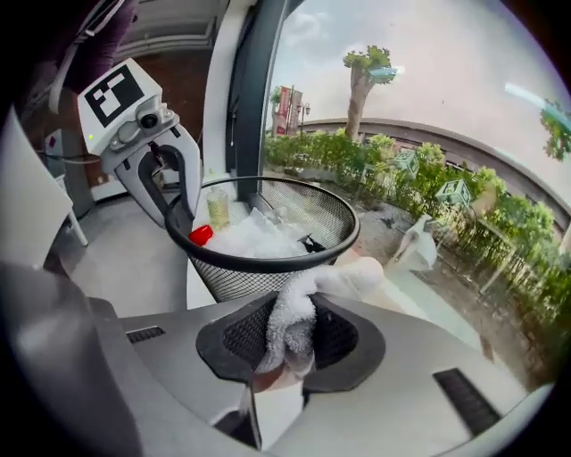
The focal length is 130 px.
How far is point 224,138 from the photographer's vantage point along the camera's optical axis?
3.750 feet

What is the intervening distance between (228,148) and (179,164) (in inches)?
55.30

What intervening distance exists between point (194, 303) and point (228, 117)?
1546mm

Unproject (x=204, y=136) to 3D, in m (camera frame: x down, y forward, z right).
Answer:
(-0.925, 1.070, -0.857)

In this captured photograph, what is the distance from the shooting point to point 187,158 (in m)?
0.12

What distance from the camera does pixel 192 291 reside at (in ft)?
0.94

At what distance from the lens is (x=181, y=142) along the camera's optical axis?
111mm

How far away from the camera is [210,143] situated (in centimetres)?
112.2

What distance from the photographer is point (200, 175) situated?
134 mm

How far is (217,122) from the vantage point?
41.12 inches

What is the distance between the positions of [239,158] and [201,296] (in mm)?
620

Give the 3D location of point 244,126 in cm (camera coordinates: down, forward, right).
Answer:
(-48.5, 53.6, -21.9)

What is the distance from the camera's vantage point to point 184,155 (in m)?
0.12

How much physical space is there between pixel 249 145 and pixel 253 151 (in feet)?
0.11

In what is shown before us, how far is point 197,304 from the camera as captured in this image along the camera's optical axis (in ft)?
0.86

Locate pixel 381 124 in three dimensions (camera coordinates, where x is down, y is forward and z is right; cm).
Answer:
(-26.6, 25.6, 23.5)
